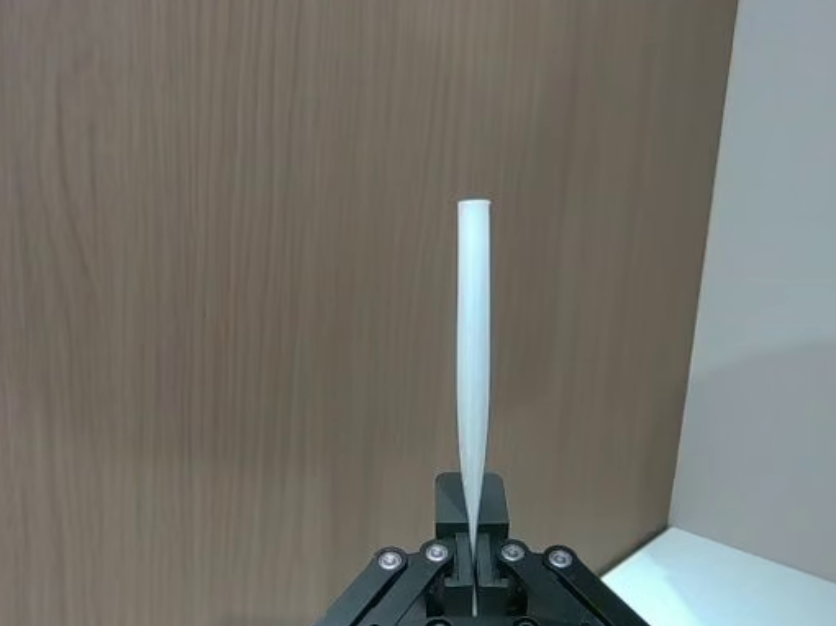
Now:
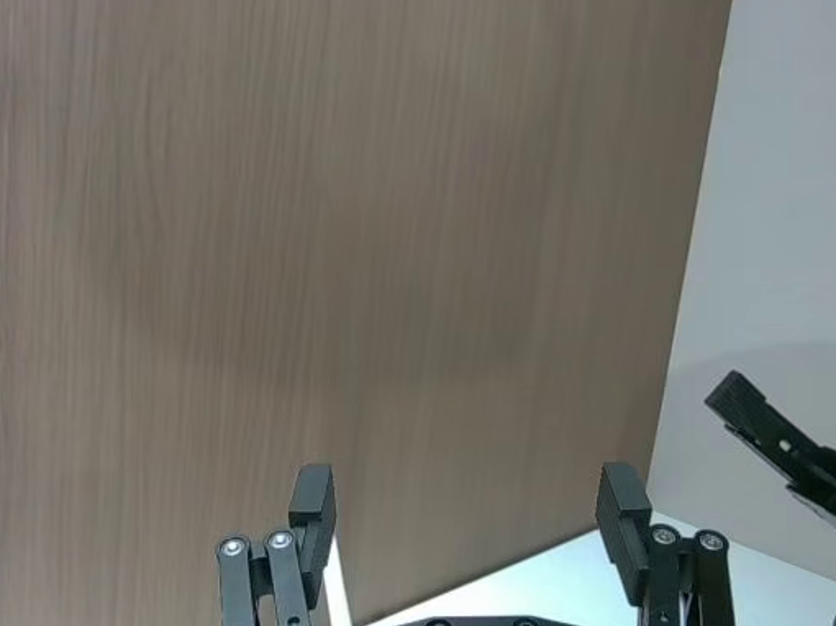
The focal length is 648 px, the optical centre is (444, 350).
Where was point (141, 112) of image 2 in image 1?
[50, 140]
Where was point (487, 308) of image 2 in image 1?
[504, 338]
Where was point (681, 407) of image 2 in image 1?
[704, 415]
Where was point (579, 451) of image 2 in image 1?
[604, 479]
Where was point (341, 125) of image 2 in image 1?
[322, 136]
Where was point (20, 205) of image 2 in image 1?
out of view
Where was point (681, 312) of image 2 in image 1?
[699, 312]
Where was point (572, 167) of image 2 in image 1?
[587, 164]
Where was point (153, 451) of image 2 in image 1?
[108, 584]
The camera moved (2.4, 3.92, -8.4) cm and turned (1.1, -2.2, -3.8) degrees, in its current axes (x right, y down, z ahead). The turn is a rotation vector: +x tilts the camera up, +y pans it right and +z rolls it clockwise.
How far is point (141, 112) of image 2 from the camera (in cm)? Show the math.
In image 1: (50, 140)
Lens distortion: small
Corrected for the turn = (50, 140) rotated by (-1.1, 2.2, 3.8) degrees = (99, 134)
Shift in x = 99 − 141 = -42 px
Pixels from centre = 99 − 444 = -345 px
Depth = (focal length × move right − pixels from centre × move ahead) ÷ shift = (648 × 2.4 − (-345) × (-8.4)) ÷ (-42) = (1555.2 − 2898) ÷ (-42) = -1342.8 ÷ (-42) = 32.0 cm
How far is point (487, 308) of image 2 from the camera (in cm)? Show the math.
In image 1: (504, 338)
Lens distortion: small
Corrected for the turn = (504, 338) rotated by (-1.1, 2.2, 3.8) degrees = (529, 355)
Shift in y = 355 − 308 = 47 px
Pixels from centre = 355 − 350 = 5 px
Depth = (focal length × move down − pixels from centre × move ahead) ÷ shift = (648 × 3.92 − 5 × (-8.4)) ÷ 47 = (2540.16 − (-42)) ÷ 47 = 2582.16 ÷ 47 = 54.9 cm
